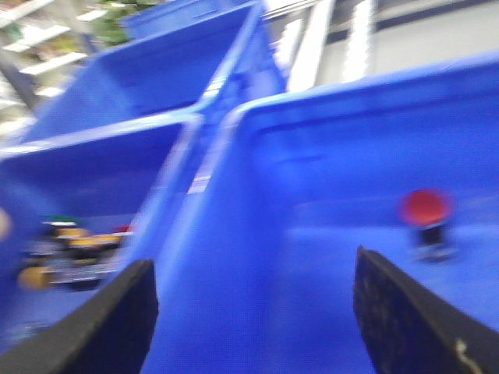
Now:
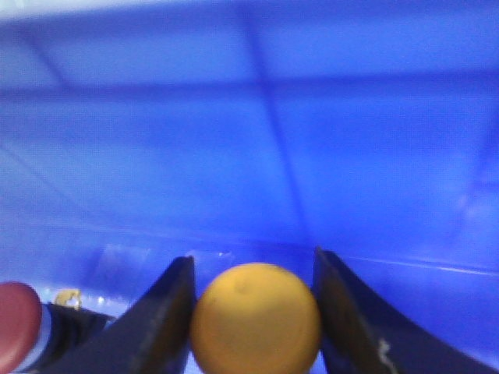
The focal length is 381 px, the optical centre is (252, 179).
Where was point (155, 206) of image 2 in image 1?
[455, 166]
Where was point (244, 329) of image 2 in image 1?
out of view
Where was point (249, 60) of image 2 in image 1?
out of view
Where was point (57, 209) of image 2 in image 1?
[377, 185]
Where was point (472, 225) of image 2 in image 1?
out of view
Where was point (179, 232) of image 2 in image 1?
[463, 185]
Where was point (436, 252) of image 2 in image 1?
out of view
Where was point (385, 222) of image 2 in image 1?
out of view
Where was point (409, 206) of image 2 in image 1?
out of view
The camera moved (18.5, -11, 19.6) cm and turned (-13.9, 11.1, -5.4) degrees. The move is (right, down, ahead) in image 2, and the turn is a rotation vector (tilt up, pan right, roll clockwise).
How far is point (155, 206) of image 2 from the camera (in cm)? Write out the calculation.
Same point in image 1: (455, 166)
Lens distortion: small
Without the rotation = (455, 166) rotated by (13.9, -11.1, 5.4) degrees = (377, 91)
Shift in x = 377 - 155 = 222 px
Pixels from centre = 377 - 252 = 125 px
Depth = (focal length * move right - pixels from centre * move ahead) / shift = (381 * 18.5 - 125 * 19.6) / 222 = (7048.5 - 2450) / 222 = 4598.5 / 222 = 20.7 cm
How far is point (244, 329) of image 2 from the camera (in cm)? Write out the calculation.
Same point in image 1: out of view, so can't triangulate
Estimated depth ≈ 9.0 cm
